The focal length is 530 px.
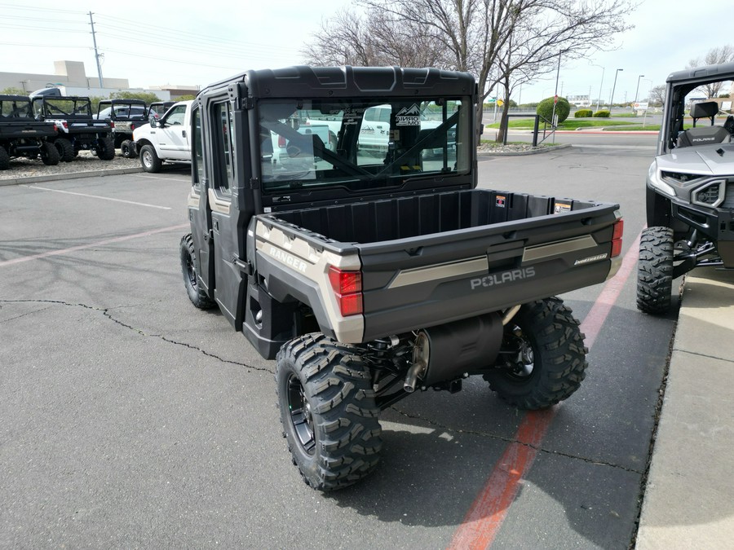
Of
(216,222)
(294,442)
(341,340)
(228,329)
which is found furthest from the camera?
(228,329)

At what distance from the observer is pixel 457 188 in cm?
412

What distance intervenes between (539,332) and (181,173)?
15492 millimetres

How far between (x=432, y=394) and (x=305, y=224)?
1.50 m

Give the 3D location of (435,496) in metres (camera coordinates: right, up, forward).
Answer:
(0.36, -1.17, 2.78)

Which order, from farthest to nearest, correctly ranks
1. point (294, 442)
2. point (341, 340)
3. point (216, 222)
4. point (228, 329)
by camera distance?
1. point (228, 329)
2. point (216, 222)
3. point (294, 442)
4. point (341, 340)

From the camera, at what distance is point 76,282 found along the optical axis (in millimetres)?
6293

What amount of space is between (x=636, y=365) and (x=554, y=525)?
78.6 inches

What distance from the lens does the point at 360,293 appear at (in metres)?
2.31

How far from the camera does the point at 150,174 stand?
1631 cm

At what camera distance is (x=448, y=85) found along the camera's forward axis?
12.3ft

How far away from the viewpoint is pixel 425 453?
313 cm

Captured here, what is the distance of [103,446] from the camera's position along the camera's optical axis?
3242mm

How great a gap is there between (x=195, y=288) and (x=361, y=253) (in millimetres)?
3564

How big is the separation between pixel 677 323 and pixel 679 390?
1.40 metres

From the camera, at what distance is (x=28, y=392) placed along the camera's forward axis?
3883mm

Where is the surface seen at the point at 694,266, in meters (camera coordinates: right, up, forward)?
(3.08, 0.08, 4.98)

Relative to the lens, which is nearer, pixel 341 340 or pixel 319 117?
pixel 341 340

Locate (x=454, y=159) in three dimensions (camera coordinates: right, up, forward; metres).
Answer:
(0.68, 0.90, 4.09)

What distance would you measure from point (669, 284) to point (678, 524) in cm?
286

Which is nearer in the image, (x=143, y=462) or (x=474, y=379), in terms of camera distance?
(x=143, y=462)

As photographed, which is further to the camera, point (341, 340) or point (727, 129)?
point (727, 129)

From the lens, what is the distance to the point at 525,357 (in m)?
3.55
